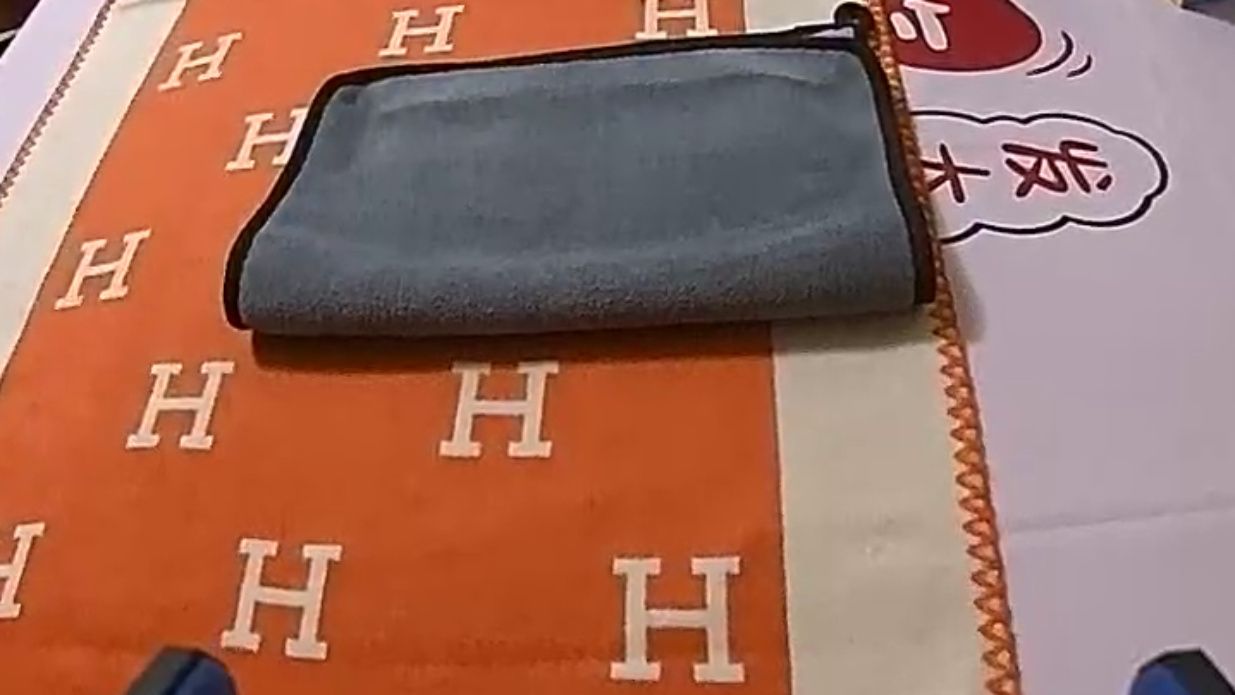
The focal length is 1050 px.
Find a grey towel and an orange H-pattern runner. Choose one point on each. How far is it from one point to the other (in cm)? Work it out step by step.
Grey towel: pixel (730, 179), depth ≈ 46.0 cm
Orange H-pattern runner: pixel (482, 582), depth ≈ 36.4 cm
Gap across the image ≈ 18.3 cm
Depth gap = 46.0 - 36.4 = 9.6 cm
Total distance = sqrt(gap across the image^2 + depth gap^2) = sqrt(18.3^2 + 9.6^2) = 20.7 cm
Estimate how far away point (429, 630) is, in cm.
35.4
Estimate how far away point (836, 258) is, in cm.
40.9
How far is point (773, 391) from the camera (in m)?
0.405
